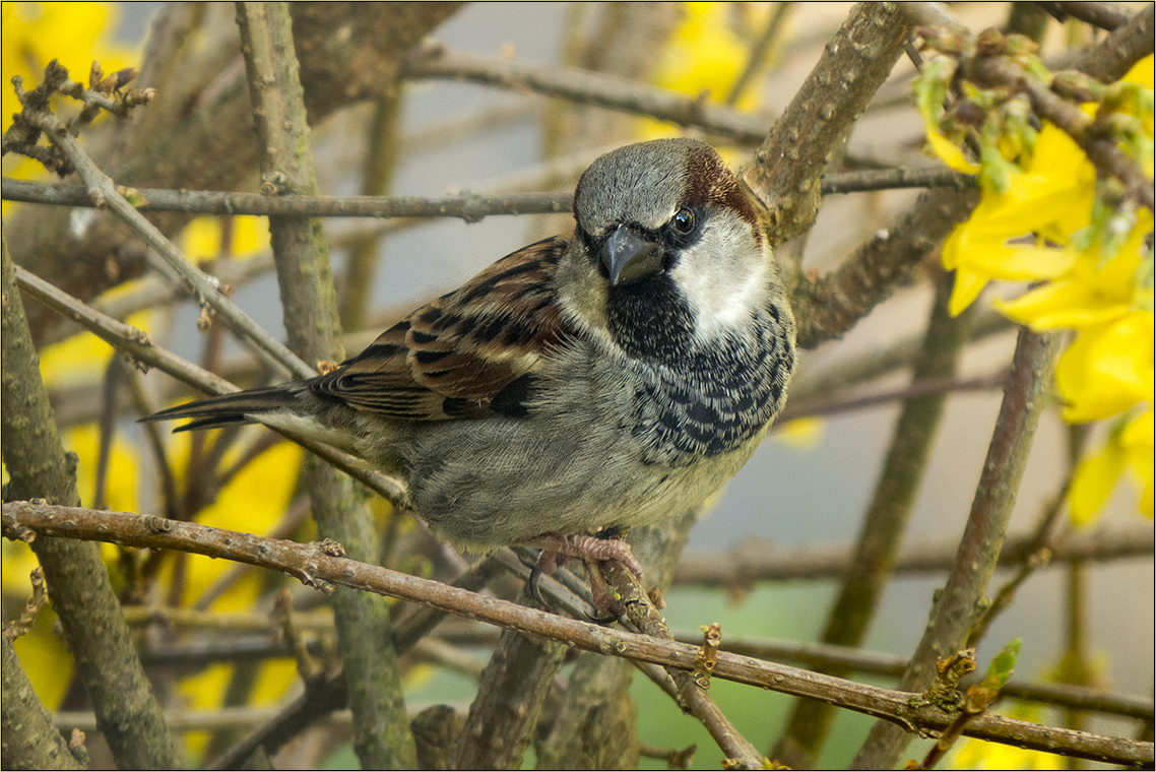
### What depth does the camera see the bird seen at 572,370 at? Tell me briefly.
Roughly 11.1 in from the viewpoint.

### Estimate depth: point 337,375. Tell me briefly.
Close to 11.7 in.

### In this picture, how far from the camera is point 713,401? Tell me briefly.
Close to 10.8 in.

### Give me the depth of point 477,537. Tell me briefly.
Around 11.5 in.

